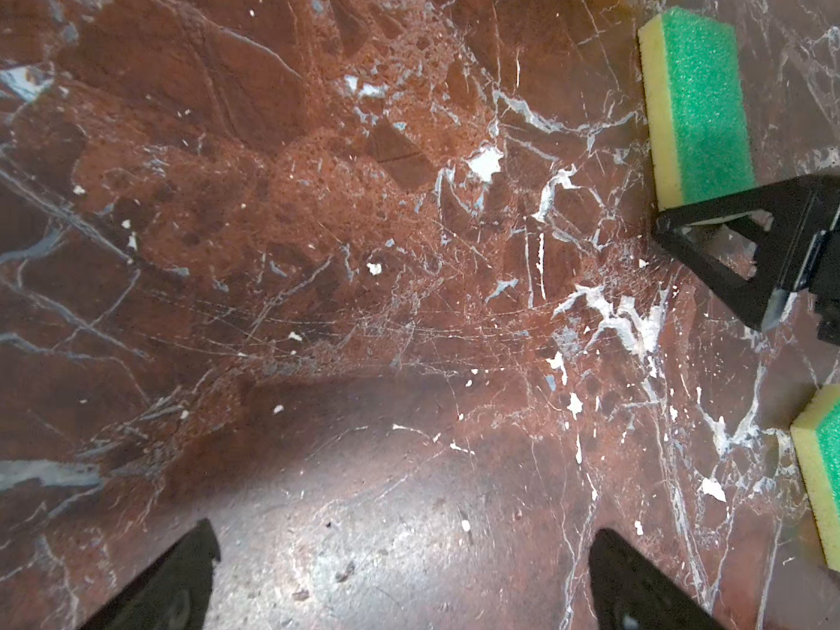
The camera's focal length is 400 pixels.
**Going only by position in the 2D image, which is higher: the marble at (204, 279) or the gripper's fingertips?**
the marble at (204, 279)

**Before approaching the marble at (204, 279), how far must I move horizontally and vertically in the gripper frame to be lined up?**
6.8 cm to the left and 3.7 cm up

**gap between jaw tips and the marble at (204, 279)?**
10.5 cm

